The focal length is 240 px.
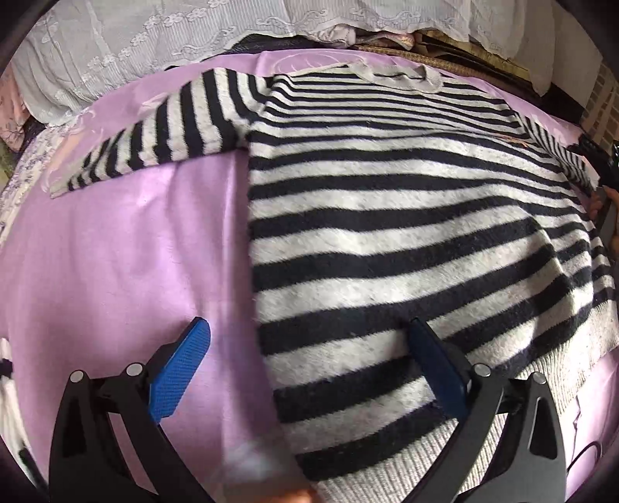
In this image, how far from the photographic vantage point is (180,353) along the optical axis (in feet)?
0.26

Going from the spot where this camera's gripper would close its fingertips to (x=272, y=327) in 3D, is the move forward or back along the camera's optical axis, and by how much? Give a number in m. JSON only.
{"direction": "back", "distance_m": 0.022}

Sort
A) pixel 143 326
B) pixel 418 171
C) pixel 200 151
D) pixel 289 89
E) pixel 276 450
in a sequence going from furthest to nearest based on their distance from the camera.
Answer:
1. pixel 289 89
2. pixel 200 151
3. pixel 418 171
4. pixel 143 326
5. pixel 276 450

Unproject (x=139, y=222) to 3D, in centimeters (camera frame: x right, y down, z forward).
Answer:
(-12.5, -2.4, 14.5)

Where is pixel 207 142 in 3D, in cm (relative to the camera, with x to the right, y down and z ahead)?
(-8.8, -9.8, 18.1)

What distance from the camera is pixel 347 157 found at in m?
0.16

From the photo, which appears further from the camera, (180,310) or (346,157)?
(346,157)

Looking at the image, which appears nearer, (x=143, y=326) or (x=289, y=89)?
(x=143, y=326)

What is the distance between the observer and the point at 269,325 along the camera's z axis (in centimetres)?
10.9

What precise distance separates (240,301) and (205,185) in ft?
0.33

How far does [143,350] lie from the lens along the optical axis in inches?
3.88

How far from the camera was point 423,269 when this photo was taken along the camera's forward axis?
0.394 feet

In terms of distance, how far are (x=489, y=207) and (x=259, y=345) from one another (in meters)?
0.17

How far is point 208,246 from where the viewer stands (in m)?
0.14

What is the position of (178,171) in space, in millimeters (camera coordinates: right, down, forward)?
(-113, -72, 178)

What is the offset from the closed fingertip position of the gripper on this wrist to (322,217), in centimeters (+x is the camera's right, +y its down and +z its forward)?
(0.9, -5.6, 0.3)

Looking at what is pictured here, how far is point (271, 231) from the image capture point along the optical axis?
134 mm

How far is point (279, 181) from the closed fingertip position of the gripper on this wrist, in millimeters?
89

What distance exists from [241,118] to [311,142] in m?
0.07

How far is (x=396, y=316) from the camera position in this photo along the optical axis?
10.9cm

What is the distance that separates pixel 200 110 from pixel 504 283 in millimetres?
295

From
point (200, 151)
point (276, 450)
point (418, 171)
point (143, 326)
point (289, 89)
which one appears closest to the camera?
point (276, 450)

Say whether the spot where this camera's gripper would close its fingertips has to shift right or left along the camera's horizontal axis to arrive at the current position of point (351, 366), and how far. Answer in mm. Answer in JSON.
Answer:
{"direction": "right", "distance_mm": 20}

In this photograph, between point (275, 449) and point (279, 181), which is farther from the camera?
point (279, 181)

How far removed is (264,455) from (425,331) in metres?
0.10

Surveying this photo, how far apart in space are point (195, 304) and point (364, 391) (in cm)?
9.6

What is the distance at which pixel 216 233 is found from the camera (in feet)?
0.46
